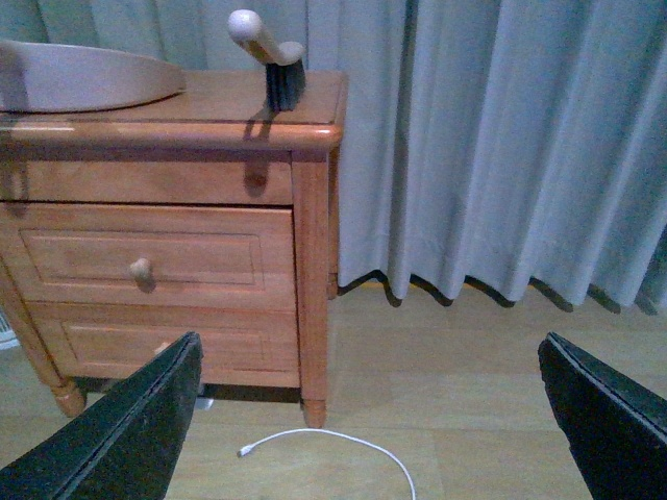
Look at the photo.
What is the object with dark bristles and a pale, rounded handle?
It is a hand brush.

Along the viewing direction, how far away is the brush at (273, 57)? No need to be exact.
0.41 m.

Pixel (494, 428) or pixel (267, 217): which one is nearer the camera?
Pixel (267, 217).

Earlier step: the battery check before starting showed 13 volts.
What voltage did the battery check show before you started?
The battery check showed 13 volts.

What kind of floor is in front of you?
A light wood-look floor

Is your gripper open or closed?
Open

